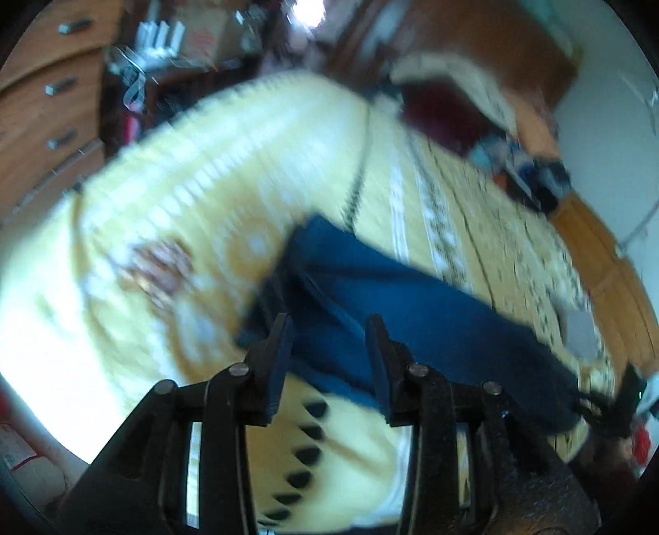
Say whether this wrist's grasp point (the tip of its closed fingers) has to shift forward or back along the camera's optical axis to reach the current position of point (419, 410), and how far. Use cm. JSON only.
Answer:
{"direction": "back", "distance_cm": 7.1}

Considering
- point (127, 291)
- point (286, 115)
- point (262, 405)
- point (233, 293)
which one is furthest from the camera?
point (286, 115)

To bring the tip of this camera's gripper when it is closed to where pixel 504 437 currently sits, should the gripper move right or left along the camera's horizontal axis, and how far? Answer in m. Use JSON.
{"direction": "right", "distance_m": 0.051}

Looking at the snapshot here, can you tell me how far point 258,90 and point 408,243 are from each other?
0.528 metres

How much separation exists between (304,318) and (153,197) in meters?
0.187

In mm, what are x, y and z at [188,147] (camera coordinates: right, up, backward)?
(-178, 148, -271)

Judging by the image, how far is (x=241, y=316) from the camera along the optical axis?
0.183m

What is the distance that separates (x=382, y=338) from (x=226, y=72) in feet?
5.314

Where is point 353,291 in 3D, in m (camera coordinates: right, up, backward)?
(0.028, -0.029, -0.247)

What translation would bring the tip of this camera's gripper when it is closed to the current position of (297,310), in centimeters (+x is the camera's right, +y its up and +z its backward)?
(-2.3, -0.6, -7.9)

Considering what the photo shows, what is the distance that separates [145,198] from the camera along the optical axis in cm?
19.5

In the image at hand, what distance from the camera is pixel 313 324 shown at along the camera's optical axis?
0.207 meters

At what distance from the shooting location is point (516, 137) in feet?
4.199

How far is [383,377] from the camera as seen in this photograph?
0.079 m

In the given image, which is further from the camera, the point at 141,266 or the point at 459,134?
the point at 459,134

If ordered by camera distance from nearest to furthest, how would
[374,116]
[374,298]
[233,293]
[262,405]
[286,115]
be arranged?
[262,405]
[233,293]
[374,298]
[286,115]
[374,116]

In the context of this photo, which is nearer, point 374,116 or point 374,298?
point 374,298

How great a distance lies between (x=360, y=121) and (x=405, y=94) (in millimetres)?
868

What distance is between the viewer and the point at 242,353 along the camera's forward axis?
164mm

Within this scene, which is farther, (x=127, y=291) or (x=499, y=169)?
(x=499, y=169)

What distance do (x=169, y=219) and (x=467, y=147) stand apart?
5.830 ft

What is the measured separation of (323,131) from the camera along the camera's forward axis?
504mm

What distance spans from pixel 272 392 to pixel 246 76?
186.2 cm

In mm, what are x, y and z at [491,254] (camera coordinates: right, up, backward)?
(442, 20, -571)

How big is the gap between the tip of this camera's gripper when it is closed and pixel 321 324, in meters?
0.082

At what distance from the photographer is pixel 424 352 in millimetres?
235

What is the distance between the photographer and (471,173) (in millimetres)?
1150
